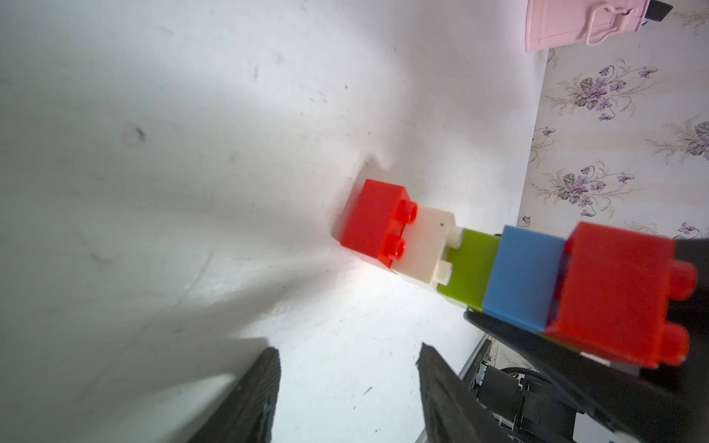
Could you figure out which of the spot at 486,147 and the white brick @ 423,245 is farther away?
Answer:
spot at 486,147
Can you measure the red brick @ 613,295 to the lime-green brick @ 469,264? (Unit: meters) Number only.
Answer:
0.041
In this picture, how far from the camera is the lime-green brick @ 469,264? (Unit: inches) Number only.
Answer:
4.1
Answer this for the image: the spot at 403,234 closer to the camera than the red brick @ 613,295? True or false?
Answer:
False.
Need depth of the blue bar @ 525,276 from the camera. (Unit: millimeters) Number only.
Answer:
89
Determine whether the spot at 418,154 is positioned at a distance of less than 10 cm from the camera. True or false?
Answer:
False.
